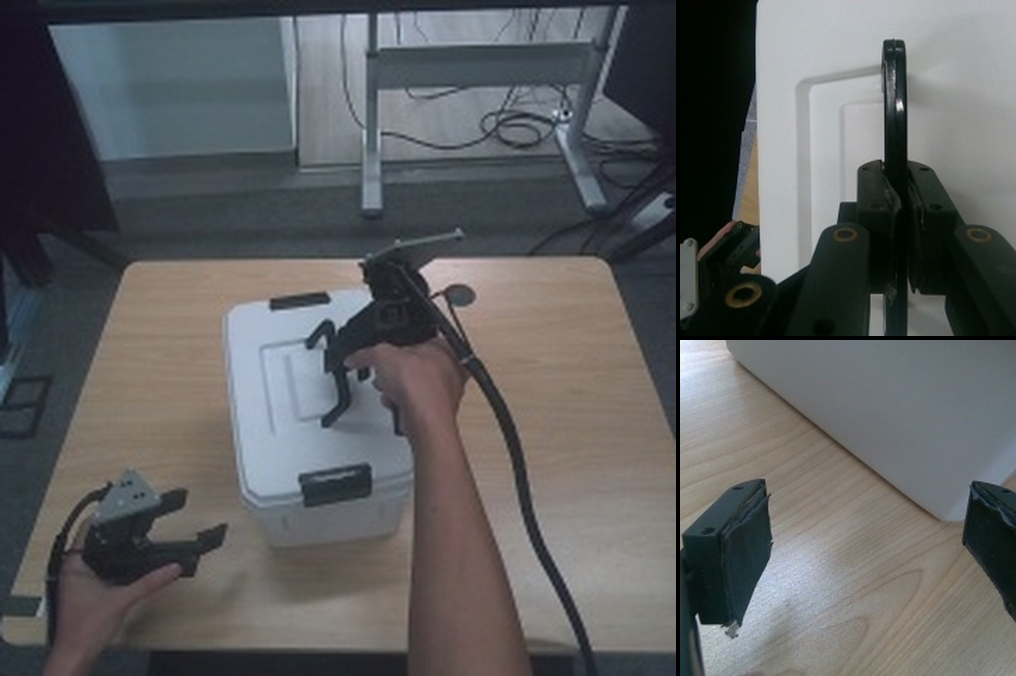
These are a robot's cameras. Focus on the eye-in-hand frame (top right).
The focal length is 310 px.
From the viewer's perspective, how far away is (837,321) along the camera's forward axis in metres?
0.050

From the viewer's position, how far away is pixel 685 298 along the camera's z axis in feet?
0.806

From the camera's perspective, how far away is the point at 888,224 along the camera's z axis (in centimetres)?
7.9

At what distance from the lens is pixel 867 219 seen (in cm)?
7.9

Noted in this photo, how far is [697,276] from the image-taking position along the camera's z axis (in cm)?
26.6

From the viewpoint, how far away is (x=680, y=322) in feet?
0.774

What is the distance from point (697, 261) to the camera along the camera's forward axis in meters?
0.277
